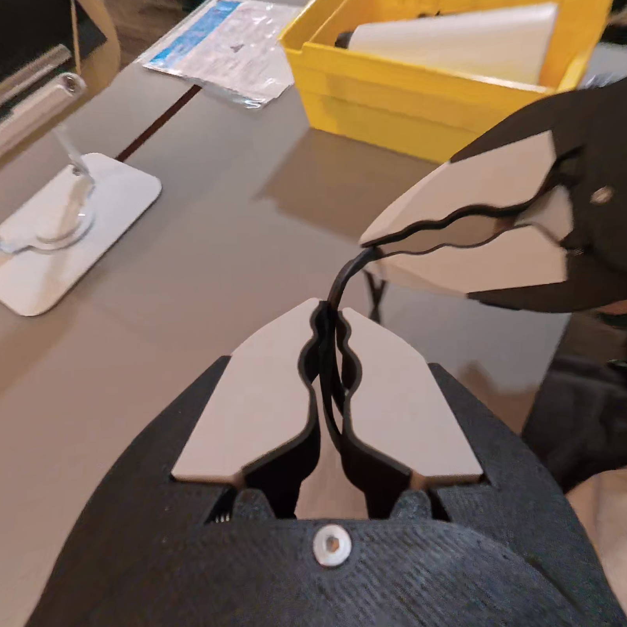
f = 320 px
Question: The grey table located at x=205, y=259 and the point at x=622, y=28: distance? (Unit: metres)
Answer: Roughly 2.218 m

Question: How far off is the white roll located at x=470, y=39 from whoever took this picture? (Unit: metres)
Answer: Roughly 0.291 m

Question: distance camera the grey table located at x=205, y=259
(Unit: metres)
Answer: Roughly 0.376 m

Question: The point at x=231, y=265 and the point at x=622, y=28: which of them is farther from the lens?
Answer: The point at x=622, y=28

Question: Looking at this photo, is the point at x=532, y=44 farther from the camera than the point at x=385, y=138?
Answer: No

